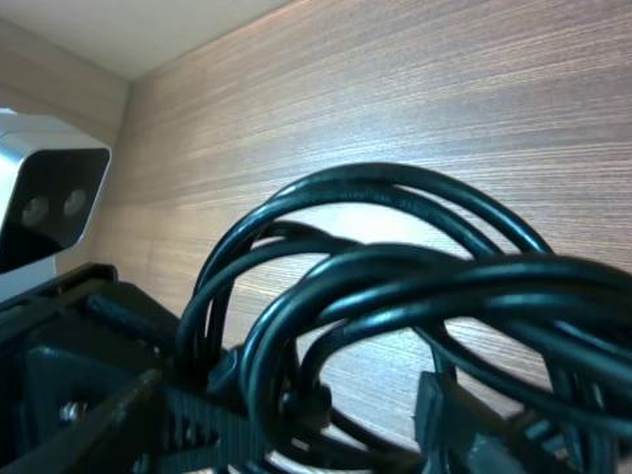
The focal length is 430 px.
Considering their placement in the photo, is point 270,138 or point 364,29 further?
point 270,138

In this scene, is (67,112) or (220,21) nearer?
(220,21)

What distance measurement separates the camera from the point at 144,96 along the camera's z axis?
0.82 m

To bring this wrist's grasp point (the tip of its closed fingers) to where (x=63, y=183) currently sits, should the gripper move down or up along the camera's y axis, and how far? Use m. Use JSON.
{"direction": "up", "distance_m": 0.051}

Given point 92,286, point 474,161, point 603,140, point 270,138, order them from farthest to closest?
point 270,138
point 474,161
point 603,140
point 92,286

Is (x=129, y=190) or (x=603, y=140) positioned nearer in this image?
(x=603, y=140)

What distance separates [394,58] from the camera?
422mm

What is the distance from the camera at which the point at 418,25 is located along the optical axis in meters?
0.41

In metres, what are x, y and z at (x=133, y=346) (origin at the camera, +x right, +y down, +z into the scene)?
(-0.061, 0.037, 0.139)

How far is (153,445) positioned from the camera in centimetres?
8.5

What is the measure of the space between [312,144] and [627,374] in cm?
41.4

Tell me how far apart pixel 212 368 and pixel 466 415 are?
0.286 feet

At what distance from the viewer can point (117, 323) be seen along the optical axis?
15.8 cm

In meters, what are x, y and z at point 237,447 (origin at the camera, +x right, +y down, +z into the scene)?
(-0.023, 0.062, 0.125)

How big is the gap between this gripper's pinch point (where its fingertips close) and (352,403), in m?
0.30

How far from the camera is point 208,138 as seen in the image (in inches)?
24.60

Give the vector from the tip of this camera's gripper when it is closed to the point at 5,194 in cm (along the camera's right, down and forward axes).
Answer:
(-7.9, -4.6, 1.5)

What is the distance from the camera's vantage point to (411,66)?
1.331 ft

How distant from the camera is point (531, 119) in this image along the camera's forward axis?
0.32 meters

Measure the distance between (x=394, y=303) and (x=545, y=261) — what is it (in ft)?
0.11

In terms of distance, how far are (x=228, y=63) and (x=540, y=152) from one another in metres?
0.48

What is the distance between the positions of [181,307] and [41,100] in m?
0.52

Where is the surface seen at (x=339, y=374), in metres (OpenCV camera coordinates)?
(0.021, 0.126, 0.392)

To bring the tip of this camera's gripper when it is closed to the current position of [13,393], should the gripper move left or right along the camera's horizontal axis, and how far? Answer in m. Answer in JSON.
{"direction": "left", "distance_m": 0.082}

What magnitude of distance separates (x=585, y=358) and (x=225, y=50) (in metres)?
0.66

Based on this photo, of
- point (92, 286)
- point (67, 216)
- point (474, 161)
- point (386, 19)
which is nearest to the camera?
point (67, 216)

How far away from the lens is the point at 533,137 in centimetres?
32.0
